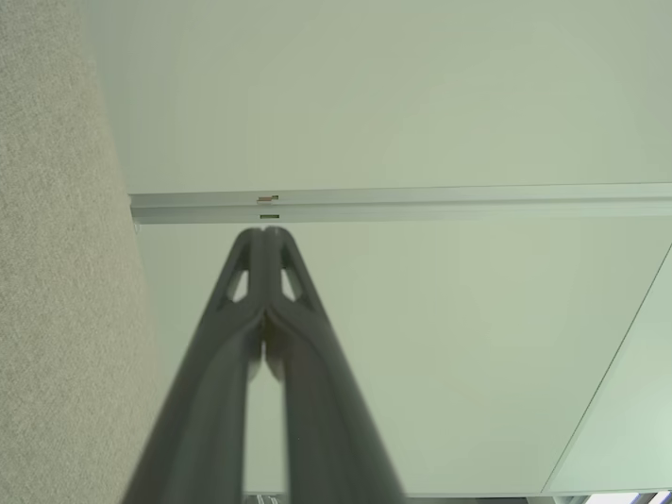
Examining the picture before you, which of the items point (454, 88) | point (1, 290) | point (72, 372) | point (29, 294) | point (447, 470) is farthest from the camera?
point (447, 470)

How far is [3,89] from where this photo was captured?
7.59 inches

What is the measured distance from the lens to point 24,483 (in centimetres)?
21.3

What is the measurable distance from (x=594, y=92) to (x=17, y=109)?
761 mm

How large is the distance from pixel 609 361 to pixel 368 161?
0.733m

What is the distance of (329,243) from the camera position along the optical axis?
842mm

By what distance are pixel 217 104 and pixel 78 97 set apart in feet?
1.265

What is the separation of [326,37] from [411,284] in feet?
1.617

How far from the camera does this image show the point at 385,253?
874 millimetres

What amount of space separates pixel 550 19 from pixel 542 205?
308 mm

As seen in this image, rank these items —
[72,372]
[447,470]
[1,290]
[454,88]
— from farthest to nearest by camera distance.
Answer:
1. [447,470]
2. [454,88]
3. [72,372]
4. [1,290]

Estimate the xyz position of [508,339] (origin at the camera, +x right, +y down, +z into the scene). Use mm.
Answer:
(348, 177, 1042)

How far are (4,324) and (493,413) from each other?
117.5cm

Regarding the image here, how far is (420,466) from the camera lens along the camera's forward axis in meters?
1.309

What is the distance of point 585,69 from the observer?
2.297ft

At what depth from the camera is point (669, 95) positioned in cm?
74.1

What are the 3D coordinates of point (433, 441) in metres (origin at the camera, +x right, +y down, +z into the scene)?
(0.237, 0.470, 1.244)

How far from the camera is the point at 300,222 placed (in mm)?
805

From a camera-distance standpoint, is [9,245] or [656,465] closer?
[9,245]

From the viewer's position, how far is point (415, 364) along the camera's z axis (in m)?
1.066

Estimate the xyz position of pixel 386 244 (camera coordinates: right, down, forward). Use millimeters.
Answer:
(88, -14, 861)

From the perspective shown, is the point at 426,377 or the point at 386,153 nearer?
the point at 386,153

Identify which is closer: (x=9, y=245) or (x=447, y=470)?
(x=9, y=245)
